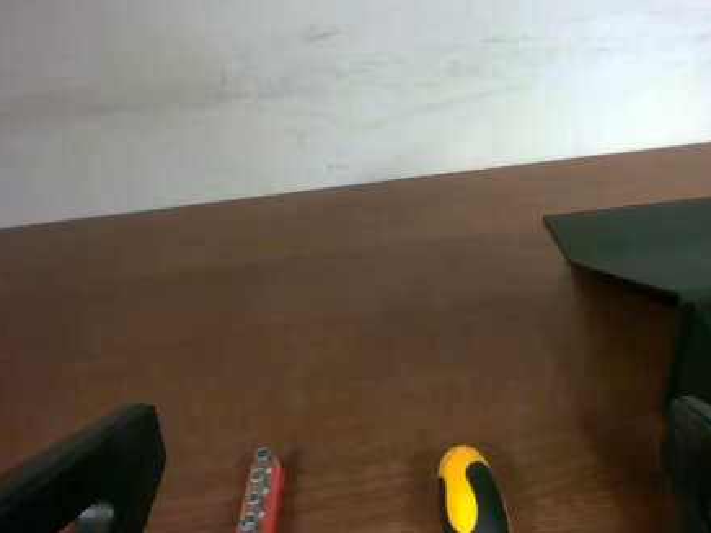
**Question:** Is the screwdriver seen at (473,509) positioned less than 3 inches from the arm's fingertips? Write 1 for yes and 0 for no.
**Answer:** 0

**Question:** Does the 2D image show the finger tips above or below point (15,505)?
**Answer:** above

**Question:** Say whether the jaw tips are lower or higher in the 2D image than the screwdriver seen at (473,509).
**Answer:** higher

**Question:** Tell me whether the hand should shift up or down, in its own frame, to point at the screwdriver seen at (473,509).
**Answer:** down

